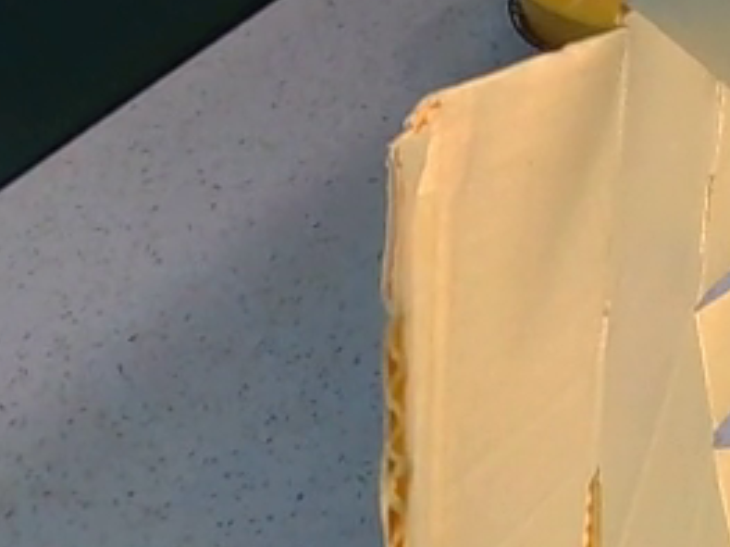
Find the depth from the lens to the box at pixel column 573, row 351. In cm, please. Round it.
Approx. 13 centimeters
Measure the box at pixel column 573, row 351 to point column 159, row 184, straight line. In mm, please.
Approx. 516 millimeters
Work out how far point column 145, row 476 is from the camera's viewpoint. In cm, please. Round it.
Approx. 49 centimeters
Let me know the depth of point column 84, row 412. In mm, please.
Approx. 526 millimeters
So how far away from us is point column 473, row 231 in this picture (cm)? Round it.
Approx. 10 centimeters
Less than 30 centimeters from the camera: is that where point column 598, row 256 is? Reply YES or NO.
YES
